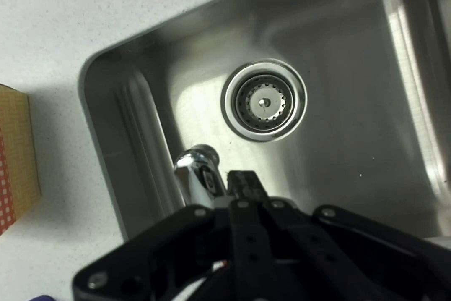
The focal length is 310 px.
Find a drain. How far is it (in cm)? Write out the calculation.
Location: (263, 102)
Endpoints: (222, 100), (305, 100)
Apparent span = 305 − 222 = 83 px
True span ≈ 11.9 cm
Depth = focal length × true span ÷ apparent span = 310 × 11.9 ÷ 83 = 44.4 cm
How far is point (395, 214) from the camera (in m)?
0.405
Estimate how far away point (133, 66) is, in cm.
46.4
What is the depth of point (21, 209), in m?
0.376
